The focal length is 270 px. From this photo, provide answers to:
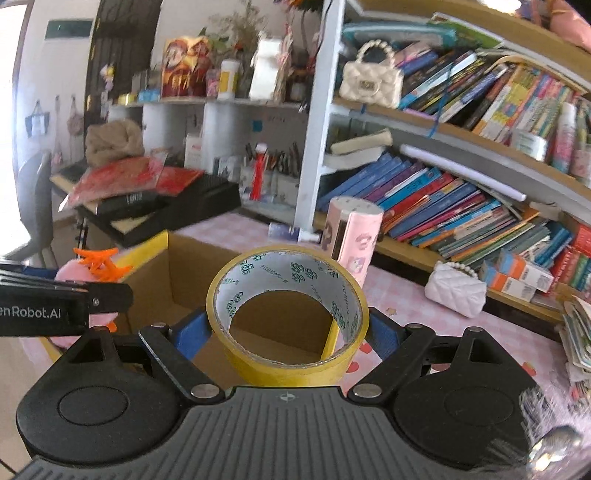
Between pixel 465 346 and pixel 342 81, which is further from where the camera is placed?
pixel 342 81

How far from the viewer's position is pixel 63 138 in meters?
1.662

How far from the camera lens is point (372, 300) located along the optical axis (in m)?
0.460

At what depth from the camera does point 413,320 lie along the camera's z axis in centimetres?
42.2

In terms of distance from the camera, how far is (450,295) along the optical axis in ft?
1.423

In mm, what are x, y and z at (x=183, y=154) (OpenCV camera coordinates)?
(-434, -382, 1062)

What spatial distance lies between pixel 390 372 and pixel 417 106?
1.896ft

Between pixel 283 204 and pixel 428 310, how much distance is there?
0.510m

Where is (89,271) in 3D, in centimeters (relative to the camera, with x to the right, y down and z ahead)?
(-13.6, 1.8, 15.6)

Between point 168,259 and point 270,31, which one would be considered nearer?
point 168,259

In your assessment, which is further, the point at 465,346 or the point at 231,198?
the point at 231,198

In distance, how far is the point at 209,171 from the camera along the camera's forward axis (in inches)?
34.25

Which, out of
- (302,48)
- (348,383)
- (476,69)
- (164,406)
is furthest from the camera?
(302,48)

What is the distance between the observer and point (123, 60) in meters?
1.266

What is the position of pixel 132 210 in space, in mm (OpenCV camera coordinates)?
(-362, -83, 577)

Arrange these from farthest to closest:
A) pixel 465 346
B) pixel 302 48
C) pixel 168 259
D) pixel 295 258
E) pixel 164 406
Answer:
1. pixel 302 48
2. pixel 168 259
3. pixel 295 258
4. pixel 465 346
5. pixel 164 406

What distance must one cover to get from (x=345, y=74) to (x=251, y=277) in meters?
0.510

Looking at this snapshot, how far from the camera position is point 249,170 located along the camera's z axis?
875 millimetres

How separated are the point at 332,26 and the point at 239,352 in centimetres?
61.2

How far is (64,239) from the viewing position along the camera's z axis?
1713mm

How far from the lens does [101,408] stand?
4.2 cm

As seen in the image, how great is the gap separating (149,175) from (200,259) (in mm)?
550

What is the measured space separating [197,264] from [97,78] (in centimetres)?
223.5
